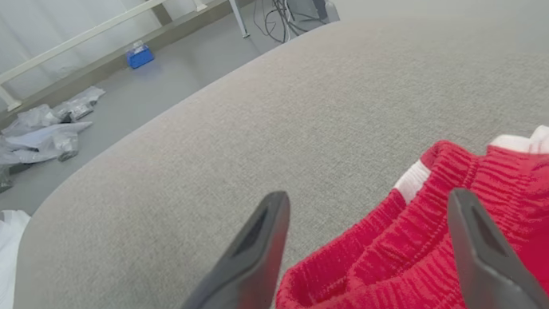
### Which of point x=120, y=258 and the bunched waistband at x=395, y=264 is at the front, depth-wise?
the bunched waistband at x=395, y=264

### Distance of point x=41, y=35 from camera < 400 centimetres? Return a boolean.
true

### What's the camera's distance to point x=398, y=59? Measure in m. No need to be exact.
0.35 metres

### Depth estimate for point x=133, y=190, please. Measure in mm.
369 millimetres

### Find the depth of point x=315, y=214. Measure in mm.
222 millimetres

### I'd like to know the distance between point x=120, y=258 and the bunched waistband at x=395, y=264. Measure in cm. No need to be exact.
22 centimetres

